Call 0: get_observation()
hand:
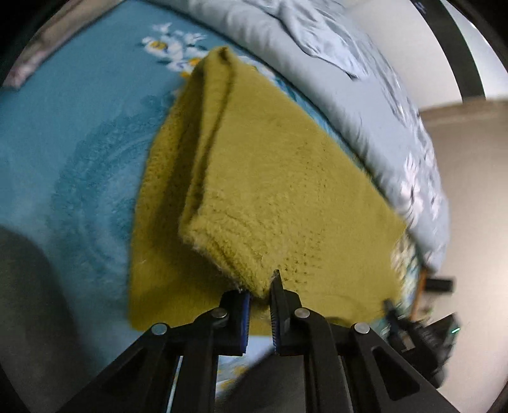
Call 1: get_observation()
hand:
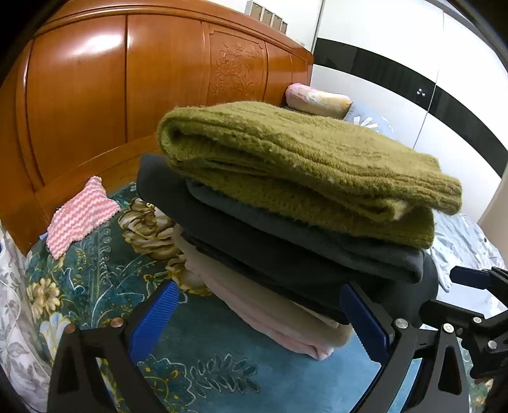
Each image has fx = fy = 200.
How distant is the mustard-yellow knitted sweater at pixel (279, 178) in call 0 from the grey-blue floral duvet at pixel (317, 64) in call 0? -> approximately 0.259 meters
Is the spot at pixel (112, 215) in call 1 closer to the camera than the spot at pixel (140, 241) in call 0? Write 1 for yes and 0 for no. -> 0
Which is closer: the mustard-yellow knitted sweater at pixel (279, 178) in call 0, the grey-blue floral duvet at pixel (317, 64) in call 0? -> the mustard-yellow knitted sweater
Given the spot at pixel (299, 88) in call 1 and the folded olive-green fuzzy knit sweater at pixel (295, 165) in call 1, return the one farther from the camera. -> the spot at pixel (299, 88) in call 1
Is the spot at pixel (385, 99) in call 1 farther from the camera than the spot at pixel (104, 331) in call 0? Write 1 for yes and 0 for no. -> 1
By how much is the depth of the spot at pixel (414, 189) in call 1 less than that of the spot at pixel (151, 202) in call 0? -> 0.048 meters
